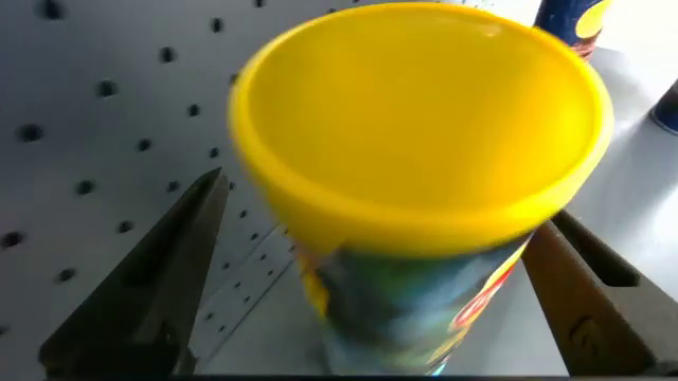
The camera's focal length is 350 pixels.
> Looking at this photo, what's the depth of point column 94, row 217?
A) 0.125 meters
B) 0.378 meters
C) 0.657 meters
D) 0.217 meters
A
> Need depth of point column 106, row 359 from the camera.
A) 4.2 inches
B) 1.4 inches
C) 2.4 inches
C
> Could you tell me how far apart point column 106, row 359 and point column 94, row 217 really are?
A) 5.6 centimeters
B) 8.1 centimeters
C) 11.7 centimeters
B
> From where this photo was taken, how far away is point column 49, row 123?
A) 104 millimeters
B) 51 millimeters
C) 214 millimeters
A
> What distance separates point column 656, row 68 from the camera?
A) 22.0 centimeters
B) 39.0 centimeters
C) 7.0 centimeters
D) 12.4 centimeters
B
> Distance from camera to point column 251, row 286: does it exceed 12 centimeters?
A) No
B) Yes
B
